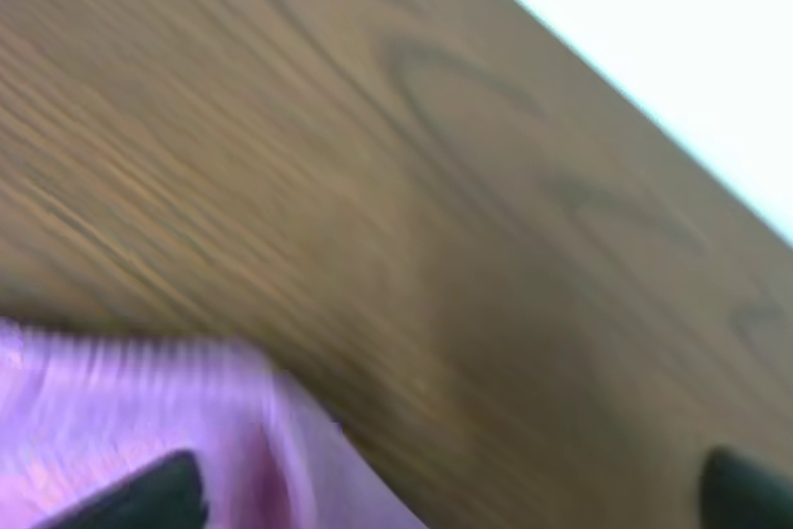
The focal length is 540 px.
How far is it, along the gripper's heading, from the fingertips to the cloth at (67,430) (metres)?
About 0.049 m.
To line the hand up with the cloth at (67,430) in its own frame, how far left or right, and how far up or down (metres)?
You'd move 0.107 m left and 0.027 m down.
